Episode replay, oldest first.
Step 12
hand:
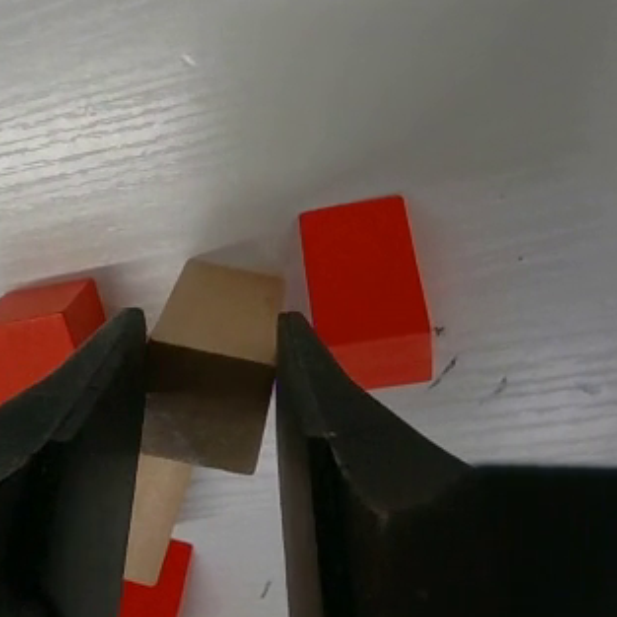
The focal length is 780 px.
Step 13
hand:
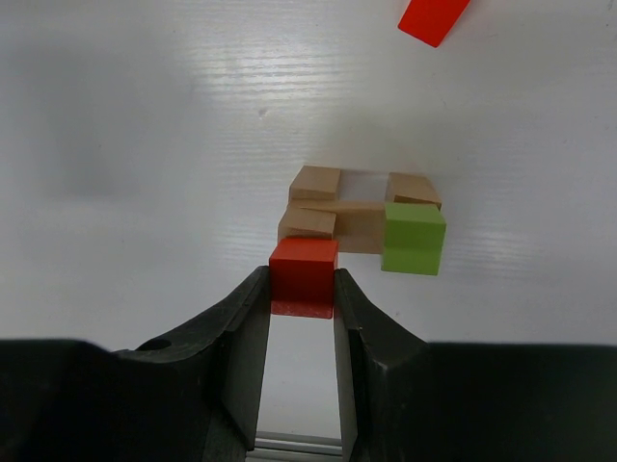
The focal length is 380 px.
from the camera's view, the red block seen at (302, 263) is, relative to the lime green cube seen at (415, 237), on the left.
